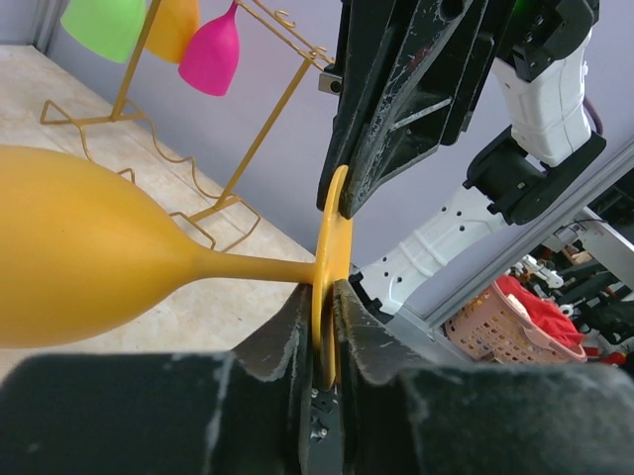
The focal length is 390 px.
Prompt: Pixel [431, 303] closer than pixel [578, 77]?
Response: no

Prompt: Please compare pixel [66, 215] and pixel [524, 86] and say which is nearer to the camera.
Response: The nearer one is pixel [66, 215].

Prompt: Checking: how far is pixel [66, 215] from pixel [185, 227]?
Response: Roughly 0.539m in a straight line.

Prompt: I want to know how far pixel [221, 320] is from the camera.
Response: 0.539m.

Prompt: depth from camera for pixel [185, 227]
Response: It's 0.632m away.

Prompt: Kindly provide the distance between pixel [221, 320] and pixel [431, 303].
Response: I'd say 0.524m.

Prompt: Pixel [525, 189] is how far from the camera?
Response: The depth is 0.441m.

